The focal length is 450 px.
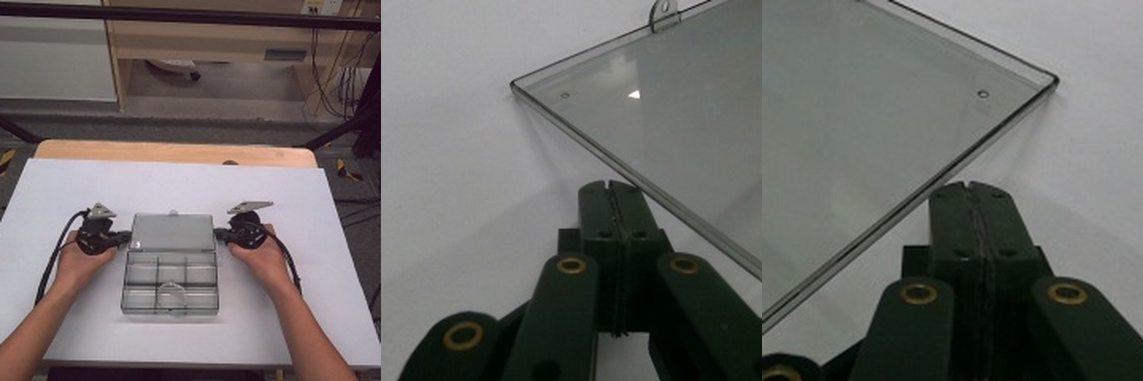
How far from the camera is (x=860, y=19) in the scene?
0.516 ft

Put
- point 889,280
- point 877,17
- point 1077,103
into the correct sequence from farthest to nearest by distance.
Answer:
point 877,17
point 1077,103
point 889,280

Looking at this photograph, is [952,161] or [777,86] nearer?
[952,161]

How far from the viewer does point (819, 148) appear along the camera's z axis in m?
0.131

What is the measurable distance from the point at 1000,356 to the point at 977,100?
78 millimetres

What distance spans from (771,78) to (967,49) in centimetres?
6.6

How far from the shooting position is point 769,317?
0.354 feet

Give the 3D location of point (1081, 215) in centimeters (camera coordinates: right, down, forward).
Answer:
(3.2, 0.6, 11.4)

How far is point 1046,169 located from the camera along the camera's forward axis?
12.1 cm

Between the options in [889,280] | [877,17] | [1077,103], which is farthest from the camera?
[877,17]

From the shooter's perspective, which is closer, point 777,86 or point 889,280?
point 889,280

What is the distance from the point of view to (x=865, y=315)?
0.105 metres

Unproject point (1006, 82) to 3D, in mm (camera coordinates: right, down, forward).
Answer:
(16, -32, 137)

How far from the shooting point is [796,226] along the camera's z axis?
0.393ft

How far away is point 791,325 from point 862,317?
0.058ft

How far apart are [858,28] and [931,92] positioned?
41 millimetres

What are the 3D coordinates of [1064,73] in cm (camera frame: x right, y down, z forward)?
(3.3, -3.5, 13.6)

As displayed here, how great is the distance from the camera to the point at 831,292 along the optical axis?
110 millimetres

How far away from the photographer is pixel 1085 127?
126 mm

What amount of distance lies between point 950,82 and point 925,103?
11mm

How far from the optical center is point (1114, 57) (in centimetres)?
13.7

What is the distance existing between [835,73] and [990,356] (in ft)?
0.343

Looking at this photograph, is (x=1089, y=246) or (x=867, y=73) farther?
(x=867, y=73)
